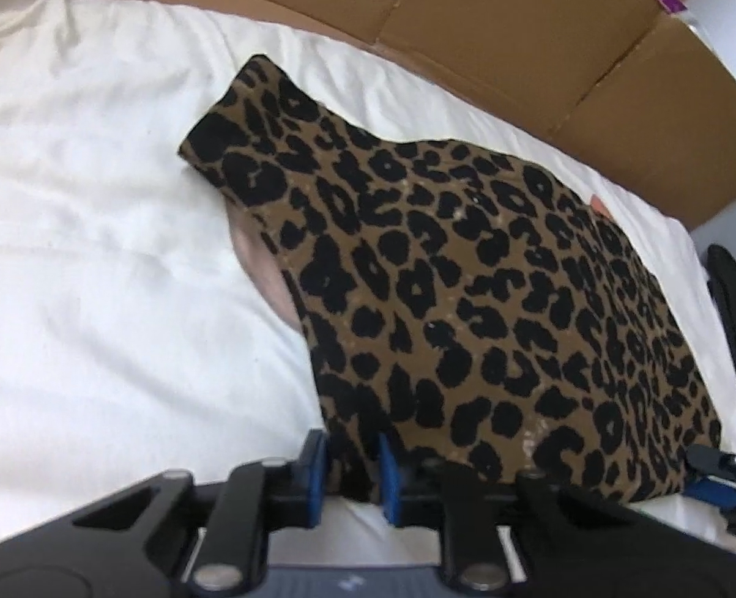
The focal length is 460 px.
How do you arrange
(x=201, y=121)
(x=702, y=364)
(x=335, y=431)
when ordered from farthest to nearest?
(x=702, y=364), (x=201, y=121), (x=335, y=431)

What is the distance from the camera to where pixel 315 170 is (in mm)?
210

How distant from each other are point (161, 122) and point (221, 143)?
0.058 metres

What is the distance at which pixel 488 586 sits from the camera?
0.052 meters

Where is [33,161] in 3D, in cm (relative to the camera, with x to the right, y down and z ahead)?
(-15.9, -7.1, 16.1)

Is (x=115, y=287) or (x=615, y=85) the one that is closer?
(x=115, y=287)

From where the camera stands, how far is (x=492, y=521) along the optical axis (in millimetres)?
71

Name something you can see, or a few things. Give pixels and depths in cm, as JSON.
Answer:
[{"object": "flat brown cardboard sheet", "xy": [479, 16], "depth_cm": 36.9}]

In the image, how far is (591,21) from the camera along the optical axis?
324mm

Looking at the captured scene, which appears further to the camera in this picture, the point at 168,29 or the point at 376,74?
the point at 376,74

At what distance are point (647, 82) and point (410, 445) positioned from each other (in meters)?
0.416

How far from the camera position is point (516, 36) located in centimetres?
37.0

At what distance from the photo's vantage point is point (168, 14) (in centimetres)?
25.8

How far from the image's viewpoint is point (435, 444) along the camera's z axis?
6.77 inches

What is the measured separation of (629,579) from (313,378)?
0.128 m

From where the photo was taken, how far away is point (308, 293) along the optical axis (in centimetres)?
17.4

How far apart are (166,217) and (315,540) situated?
5.83 inches

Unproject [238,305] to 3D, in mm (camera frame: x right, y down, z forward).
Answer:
(-53, 2, 176)
